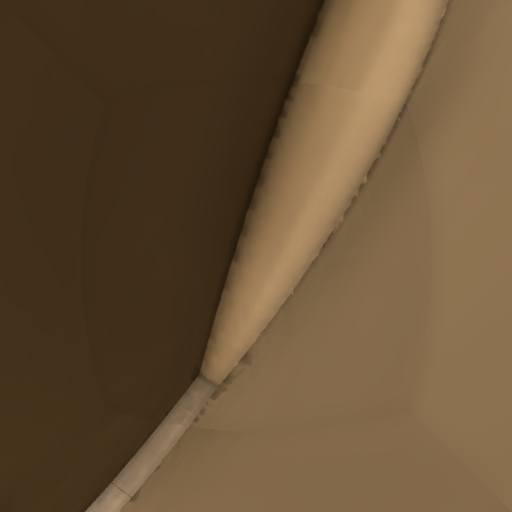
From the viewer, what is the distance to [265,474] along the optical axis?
0.03 m

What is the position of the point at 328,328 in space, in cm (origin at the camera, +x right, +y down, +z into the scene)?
(2.5, 2.5, 7.0)

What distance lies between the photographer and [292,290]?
37.1 centimetres

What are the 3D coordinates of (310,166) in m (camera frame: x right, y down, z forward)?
(0.065, -0.106, 0.245)

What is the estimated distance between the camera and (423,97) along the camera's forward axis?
0.08 metres

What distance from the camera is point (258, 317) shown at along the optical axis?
46.6cm

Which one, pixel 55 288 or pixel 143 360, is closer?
pixel 55 288

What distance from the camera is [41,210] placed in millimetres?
63

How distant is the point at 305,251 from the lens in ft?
1.04

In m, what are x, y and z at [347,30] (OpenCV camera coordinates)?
(0.094, -0.231, 0.130)

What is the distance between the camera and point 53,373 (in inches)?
3.98

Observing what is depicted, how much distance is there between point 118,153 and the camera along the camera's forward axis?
0.09m

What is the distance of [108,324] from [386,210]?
20.5 centimetres

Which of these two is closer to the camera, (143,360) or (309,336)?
(309,336)

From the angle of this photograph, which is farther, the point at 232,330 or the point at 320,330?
the point at 232,330

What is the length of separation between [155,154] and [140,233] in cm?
5.6

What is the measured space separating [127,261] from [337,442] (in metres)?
0.16

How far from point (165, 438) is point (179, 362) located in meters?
0.72

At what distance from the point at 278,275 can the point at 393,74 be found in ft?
1.08

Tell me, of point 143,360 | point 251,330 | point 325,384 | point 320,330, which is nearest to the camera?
point 325,384

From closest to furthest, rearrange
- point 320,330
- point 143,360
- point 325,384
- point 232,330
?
point 325,384
point 320,330
point 143,360
point 232,330

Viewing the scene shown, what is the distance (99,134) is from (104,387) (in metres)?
0.26

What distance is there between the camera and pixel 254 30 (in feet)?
0.32
